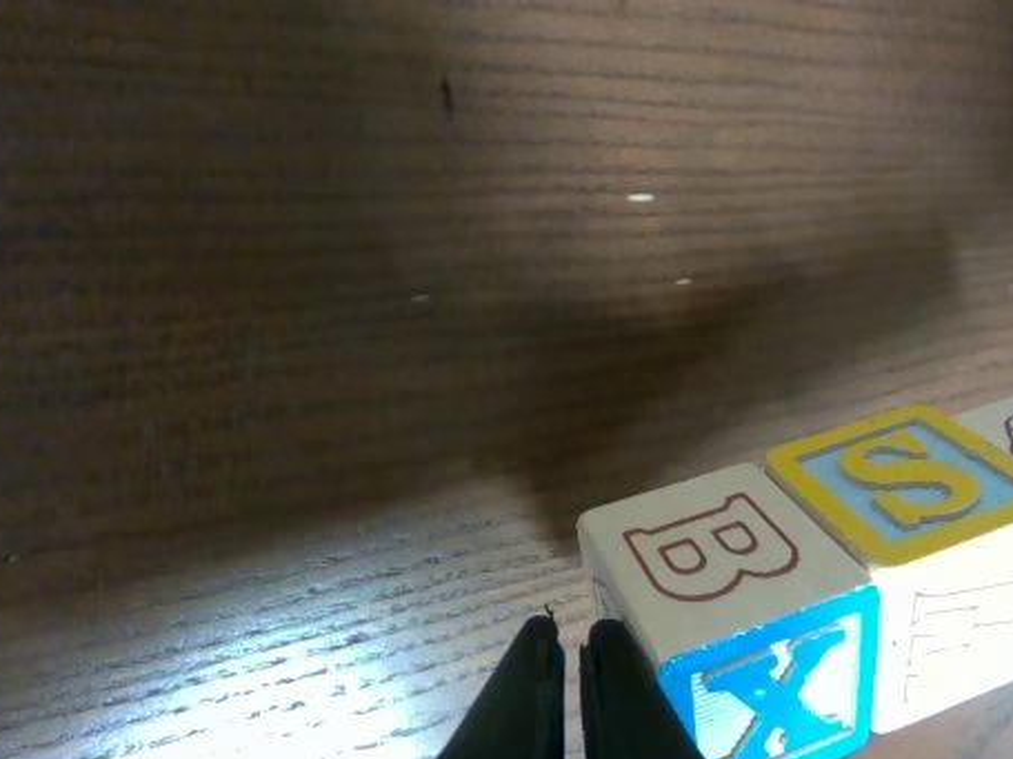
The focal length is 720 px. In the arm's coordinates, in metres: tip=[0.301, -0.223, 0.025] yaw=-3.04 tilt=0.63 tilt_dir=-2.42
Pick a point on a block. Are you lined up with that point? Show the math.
Block: at (740, 598)
Spot straight below the gripper: (471, 578)
Offset right in the image ≈ 0.013 m
Offset up in the image ≈ 0.012 m (measured in the arm's xy plane; from this camera angle, the point appears below the landing spot)
Image right, in the arm's axes = (cos(yaw), sin(yaw)) = (cos(-3.04), sin(-3.04)) = (-0.995, -0.101)
Image up, in the arm's axes = (-sin(yaw), cos(yaw)) = (0.101, -0.995)
Move = offset right × image right + offset up × image up = 0.013 × (-0.995, -0.101) + 0.012 × (0.101, -0.995) = (-0.012, -0.013) m
Target = tip + move = (0.301, -0.223) + (-0.012, -0.013) = (0.289, -0.236) m
Distance to move = √((-0.012)² + (-0.013)²) = 0.018 m
Lined up (within 0.02 m)? 0.018 < 0.02, so yes
